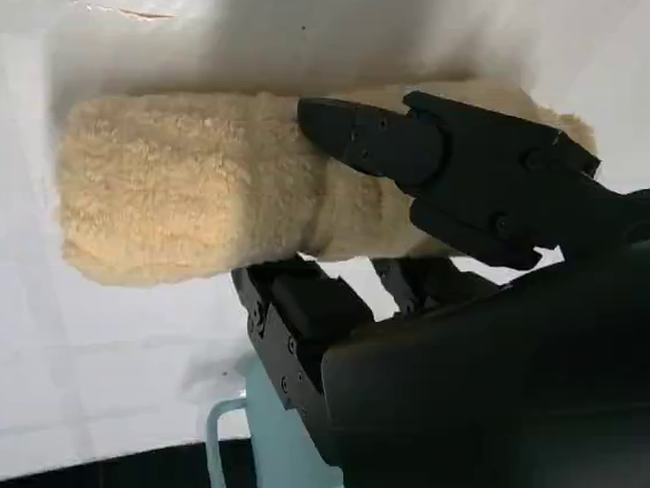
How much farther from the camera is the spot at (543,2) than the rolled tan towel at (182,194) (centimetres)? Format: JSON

{"estimate_cm": 4.5}

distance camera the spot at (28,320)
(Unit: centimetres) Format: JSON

{"estimate_cm": 22.0}

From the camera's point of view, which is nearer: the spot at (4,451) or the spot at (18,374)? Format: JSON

{"estimate": "spot at (18,374)"}

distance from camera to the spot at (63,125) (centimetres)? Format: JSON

{"estimate_cm": 14.9}

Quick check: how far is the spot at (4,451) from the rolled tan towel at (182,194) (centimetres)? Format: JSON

{"estimate_cm": 31.0}

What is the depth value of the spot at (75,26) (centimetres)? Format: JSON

{"estimate_cm": 12.8}

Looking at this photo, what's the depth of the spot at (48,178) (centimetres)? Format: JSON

{"estimate_cm": 16.3}

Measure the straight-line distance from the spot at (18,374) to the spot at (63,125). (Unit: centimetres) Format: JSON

{"estimate_cm": 17.7}

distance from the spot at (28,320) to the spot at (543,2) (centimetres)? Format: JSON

{"estimate_cm": 27.2}

